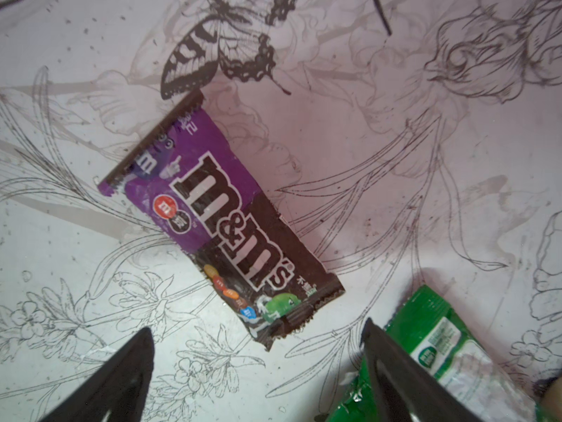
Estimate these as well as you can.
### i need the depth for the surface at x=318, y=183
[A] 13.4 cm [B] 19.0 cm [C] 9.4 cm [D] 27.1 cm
[A] 13.4 cm

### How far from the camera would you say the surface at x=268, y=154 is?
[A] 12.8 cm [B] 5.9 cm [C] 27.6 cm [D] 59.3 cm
[A] 12.8 cm

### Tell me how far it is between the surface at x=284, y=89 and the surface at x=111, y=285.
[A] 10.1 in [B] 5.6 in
[B] 5.6 in

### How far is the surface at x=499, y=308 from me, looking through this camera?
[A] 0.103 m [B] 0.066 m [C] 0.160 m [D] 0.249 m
[C] 0.160 m

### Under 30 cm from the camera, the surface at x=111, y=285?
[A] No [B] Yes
[B] Yes

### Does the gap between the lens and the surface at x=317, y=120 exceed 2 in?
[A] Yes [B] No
[A] Yes

